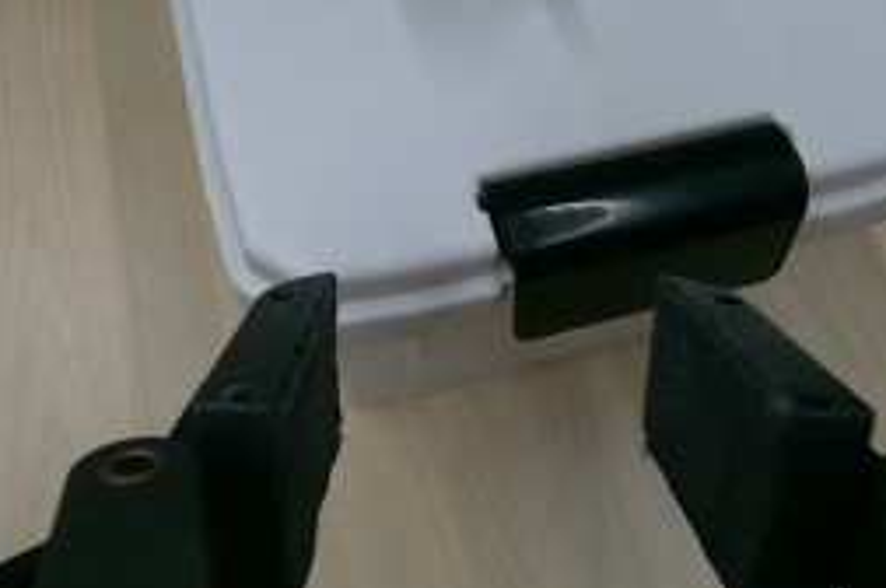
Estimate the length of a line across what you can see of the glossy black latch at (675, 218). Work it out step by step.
True span ≈ 6.7 cm
Endpoints: (505, 261), (807, 185)
Span in pixels = √((807 − 505)² + (261 − 185)²) = 311 px
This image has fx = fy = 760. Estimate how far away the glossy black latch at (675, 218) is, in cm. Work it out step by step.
Distance from the camera = focal length × true span ÷ span in pixels = 760 × 6.7 ÷ 311 = 16.4 cm
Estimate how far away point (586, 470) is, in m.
0.284
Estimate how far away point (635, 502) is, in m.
0.280
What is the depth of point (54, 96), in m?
0.335
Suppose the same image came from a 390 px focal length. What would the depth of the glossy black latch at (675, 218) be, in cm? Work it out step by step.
Distance from the camera = focal length × true span ÷ span in pixels = 390 × 6.7 ÷ 311 = 8.4 cm
